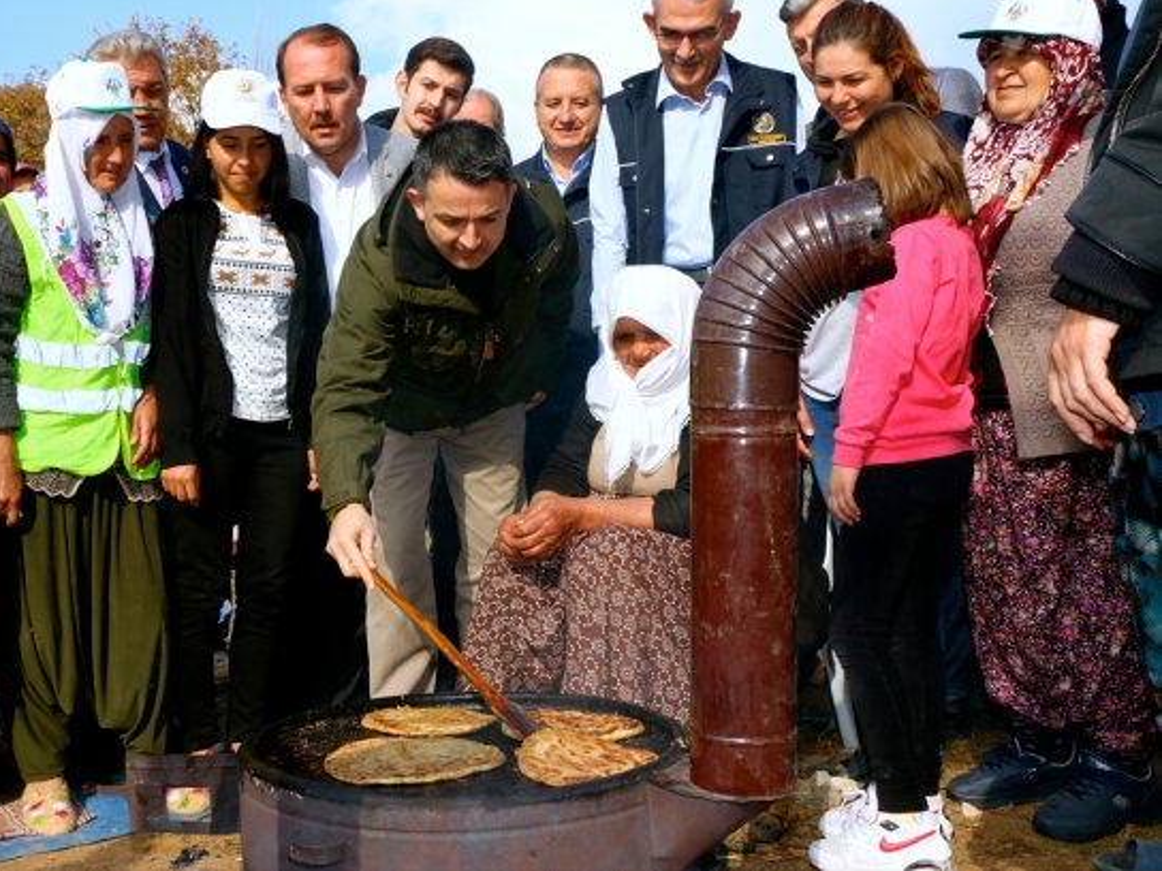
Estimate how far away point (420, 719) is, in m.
3.21
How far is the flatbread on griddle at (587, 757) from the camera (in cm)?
285.0
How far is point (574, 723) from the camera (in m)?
3.17
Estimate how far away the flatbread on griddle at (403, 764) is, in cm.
288.5
